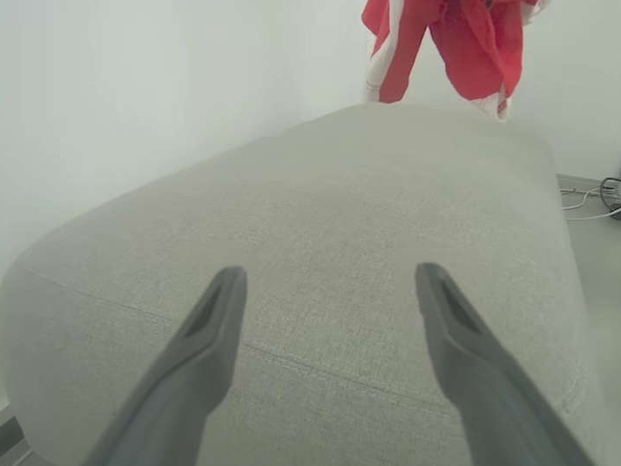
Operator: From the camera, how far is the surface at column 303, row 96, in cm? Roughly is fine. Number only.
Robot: 115
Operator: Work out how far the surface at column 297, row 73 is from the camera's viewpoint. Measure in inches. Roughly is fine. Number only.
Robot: 43
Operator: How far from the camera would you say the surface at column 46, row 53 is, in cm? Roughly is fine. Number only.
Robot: 56
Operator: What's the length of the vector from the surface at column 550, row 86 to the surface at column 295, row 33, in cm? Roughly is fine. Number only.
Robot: 82
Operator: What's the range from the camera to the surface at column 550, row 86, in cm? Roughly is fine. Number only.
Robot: 128
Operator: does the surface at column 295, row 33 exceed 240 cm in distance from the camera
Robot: No
